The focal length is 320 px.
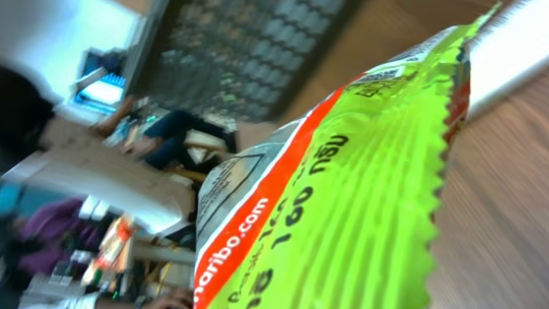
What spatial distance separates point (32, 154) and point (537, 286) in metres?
0.44

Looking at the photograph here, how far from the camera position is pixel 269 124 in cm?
64.8

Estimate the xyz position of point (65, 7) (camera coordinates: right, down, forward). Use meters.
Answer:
(-1.467, -1.034, 2.231)

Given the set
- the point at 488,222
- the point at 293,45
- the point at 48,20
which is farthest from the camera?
the point at 48,20

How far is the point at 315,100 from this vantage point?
53.6 cm

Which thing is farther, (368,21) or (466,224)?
(368,21)

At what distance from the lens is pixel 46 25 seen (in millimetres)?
2273

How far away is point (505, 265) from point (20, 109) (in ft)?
1.43

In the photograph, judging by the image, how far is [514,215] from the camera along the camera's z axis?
0.25 m

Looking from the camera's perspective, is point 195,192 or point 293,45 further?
point 293,45

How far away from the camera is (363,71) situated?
0.45 meters

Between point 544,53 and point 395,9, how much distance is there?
229 millimetres

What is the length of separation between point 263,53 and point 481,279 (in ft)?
1.36

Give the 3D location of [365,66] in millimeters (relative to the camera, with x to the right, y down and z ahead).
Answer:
(131, -127, 453)

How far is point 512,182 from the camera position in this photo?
0.26 m

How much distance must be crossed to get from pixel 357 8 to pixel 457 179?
33.8cm

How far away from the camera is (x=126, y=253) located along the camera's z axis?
1.47 m

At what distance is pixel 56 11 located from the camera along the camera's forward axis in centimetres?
223.1

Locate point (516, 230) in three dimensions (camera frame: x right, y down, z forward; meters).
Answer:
(0.191, 0.060, 0.246)

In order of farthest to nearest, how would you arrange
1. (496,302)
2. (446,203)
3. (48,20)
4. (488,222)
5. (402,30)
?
1. (48,20)
2. (402,30)
3. (446,203)
4. (488,222)
5. (496,302)

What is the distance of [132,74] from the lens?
1.532ft

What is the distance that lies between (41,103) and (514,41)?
43.4cm

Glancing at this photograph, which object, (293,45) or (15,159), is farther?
(293,45)
